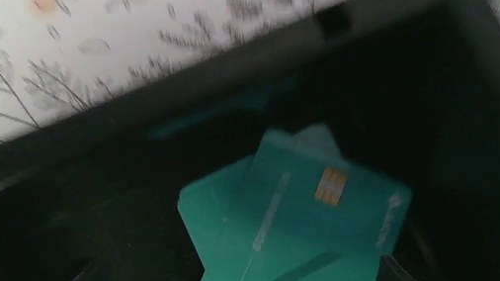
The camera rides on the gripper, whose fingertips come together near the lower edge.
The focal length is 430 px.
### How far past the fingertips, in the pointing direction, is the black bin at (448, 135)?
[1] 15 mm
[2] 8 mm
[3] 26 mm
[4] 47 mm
[3] 26 mm

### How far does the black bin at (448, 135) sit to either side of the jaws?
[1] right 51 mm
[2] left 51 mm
[1] right 51 mm

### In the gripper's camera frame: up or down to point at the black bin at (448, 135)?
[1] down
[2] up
[2] up

